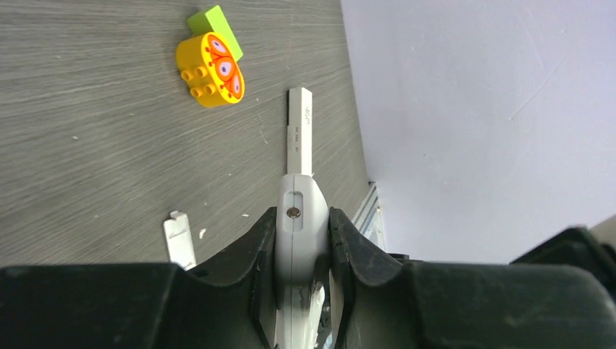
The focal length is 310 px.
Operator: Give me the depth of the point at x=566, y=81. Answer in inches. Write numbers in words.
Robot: twenty-two inches
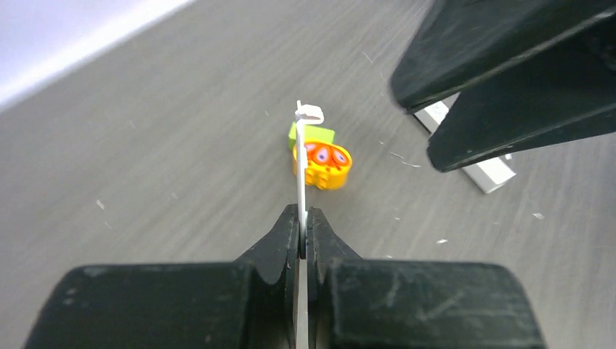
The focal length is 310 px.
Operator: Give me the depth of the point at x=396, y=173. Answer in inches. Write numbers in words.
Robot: fifteen inches
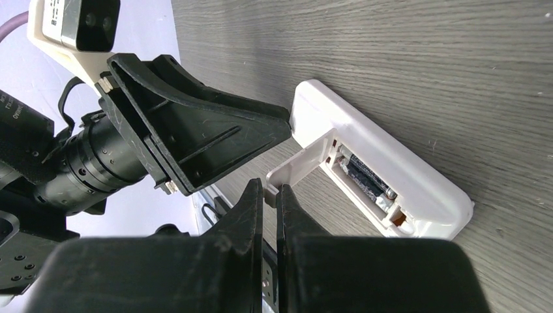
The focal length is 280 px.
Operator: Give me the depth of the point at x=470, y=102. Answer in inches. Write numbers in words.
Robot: five inches
